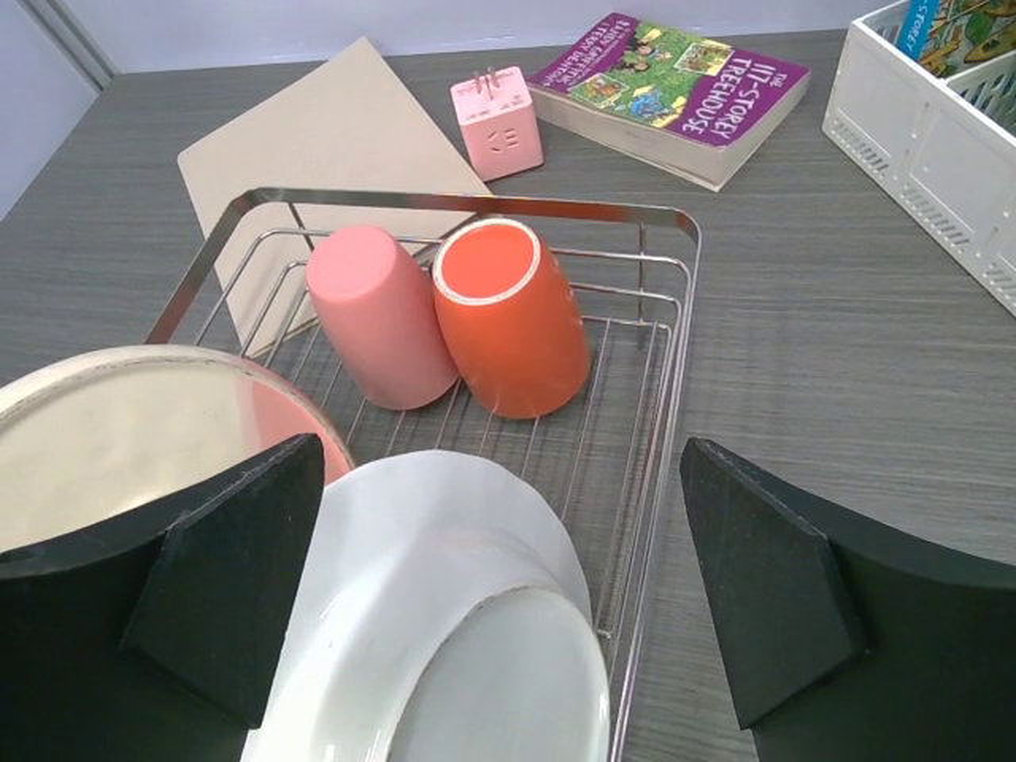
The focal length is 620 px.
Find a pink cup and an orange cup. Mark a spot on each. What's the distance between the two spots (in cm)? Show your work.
Pink cup: pixel (372, 294), depth: about 32.4 cm
Orange cup: pixel (510, 318), depth: about 31.1 cm
Difference across the image: about 7.3 cm
Depth difference = 32.4 - 31.1 = 1.3 cm
Total distance = sqrt(difference across the image^2 + depth difference^2) = sqrt(7.3^2 + 1.3^2) = 7.4 cm
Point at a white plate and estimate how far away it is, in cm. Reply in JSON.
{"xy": [107, 429], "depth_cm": 26.1}
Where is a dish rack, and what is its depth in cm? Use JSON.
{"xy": [594, 456], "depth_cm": 39.1}
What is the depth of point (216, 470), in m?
0.289
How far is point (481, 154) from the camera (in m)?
0.507
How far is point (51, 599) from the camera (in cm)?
6.1
